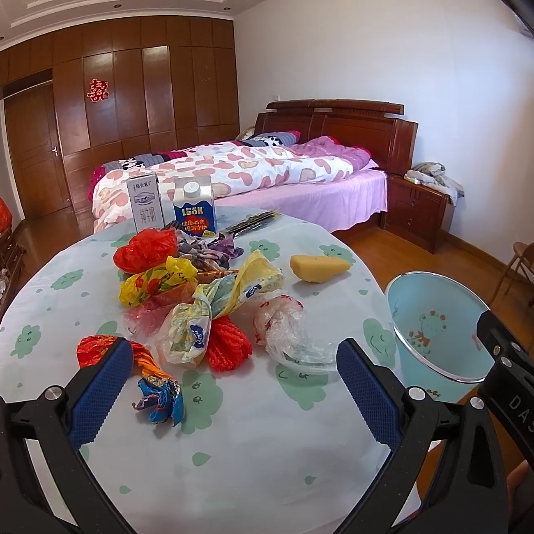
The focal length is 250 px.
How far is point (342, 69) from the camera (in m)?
1.773
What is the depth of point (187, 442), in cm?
15.6
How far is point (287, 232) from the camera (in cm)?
44.0
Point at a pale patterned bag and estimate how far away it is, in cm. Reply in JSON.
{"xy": [193, 329], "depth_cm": 22.0}
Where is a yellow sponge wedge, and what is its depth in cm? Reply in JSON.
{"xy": [318, 267], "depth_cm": 30.1}
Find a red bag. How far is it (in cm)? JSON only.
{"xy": [142, 251], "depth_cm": 28.1}
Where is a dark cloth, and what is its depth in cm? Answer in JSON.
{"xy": [206, 247], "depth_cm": 36.5}
